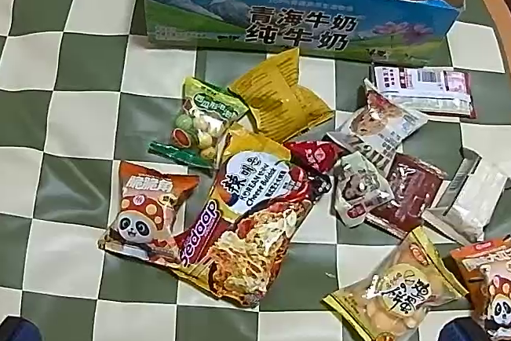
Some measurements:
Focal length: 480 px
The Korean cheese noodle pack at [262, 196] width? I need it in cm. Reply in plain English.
Width-wise, the Korean cheese noodle pack at [262, 196] comes in at 9cm.
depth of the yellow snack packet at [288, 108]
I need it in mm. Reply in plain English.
The yellow snack packet at [288, 108] is at a depth of 489mm.
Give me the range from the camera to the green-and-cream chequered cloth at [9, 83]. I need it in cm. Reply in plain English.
The depth of the green-and-cream chequered cloth at [9, 83] is 50cm.
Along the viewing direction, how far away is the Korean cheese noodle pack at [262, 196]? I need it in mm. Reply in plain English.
The distance from the camera to the Korean cheese noodle pack at [262, 196] is 466mm.
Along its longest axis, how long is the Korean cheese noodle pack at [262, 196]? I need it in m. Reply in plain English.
Measured end to end, the Korean cheese noodle pack at [262, 196] is approximately 0.15m.
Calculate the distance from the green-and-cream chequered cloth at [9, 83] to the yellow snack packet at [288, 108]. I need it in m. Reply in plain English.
From the green-and-cream chequered cloth at [9, 83] to the yellow snack packet at [288, 108] it is 0.32m.
